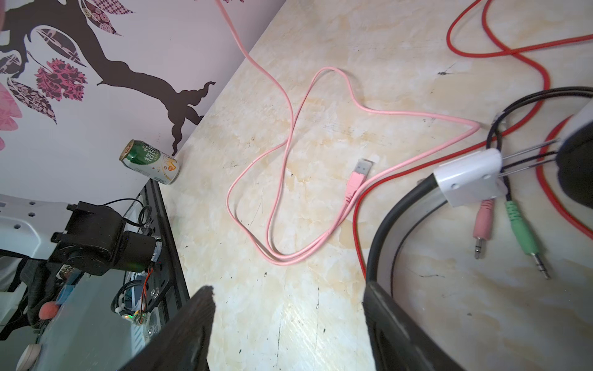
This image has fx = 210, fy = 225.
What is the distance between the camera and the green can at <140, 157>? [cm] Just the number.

46.7

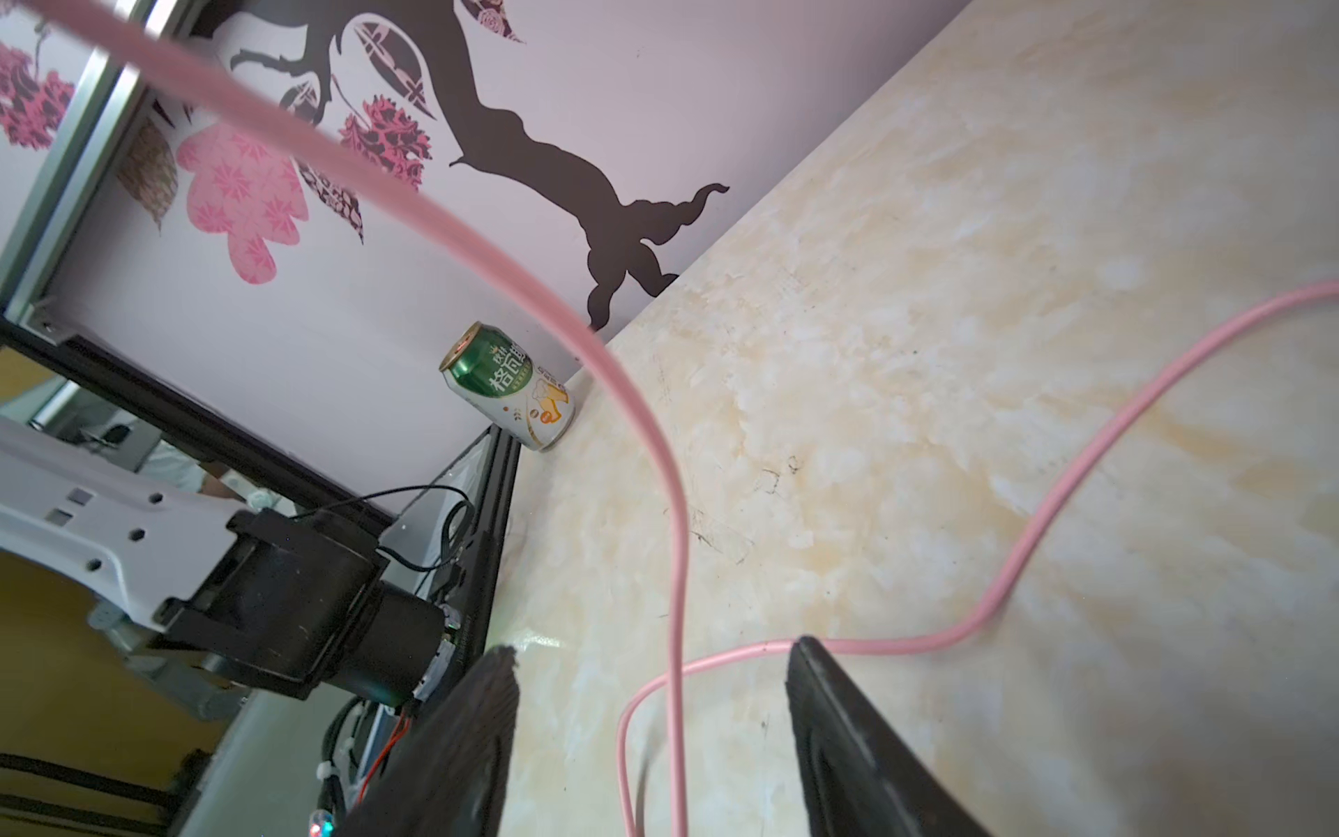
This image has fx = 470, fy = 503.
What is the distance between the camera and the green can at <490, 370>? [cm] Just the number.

39.6

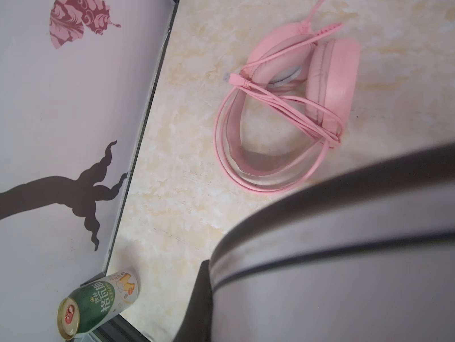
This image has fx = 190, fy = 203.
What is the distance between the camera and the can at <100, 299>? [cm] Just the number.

31.0

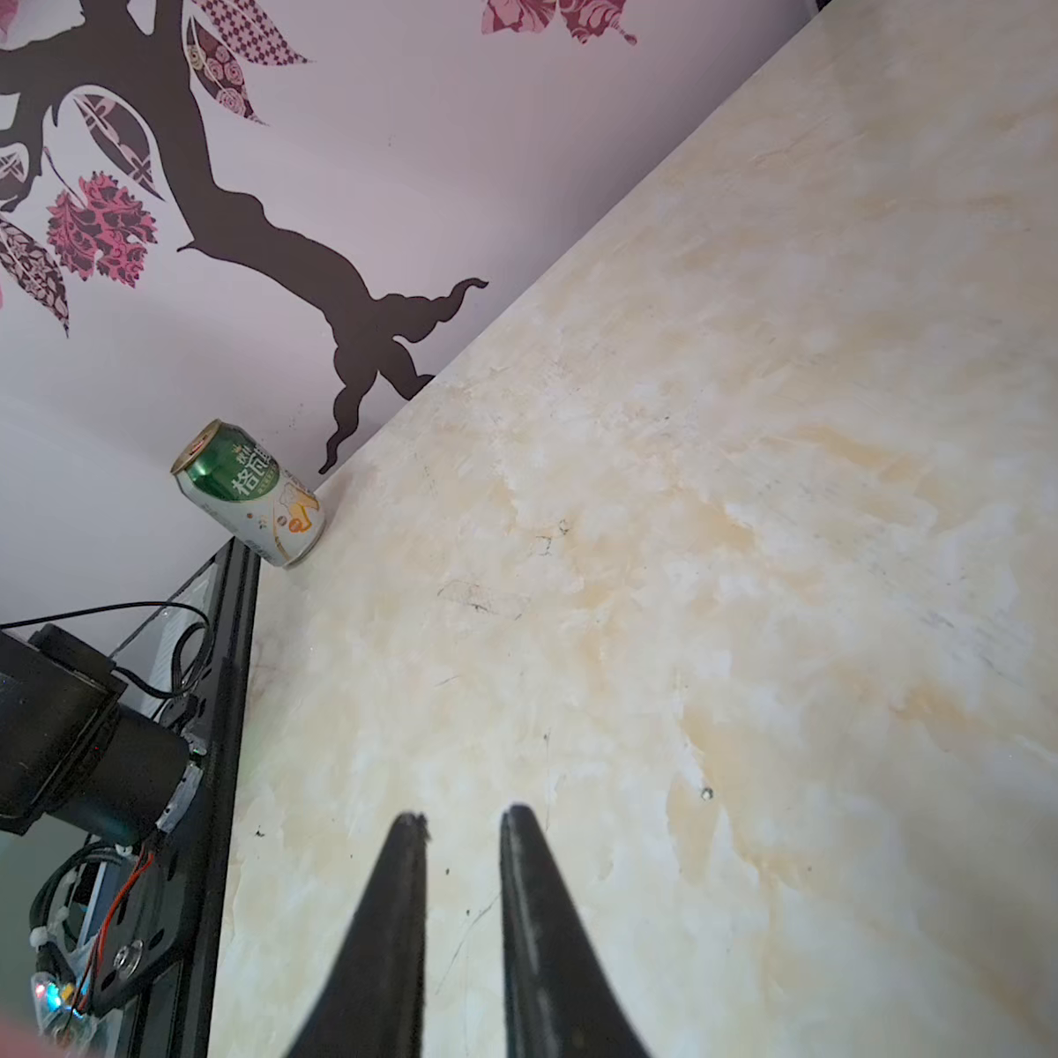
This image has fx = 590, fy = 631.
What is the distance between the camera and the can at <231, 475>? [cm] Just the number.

44.7

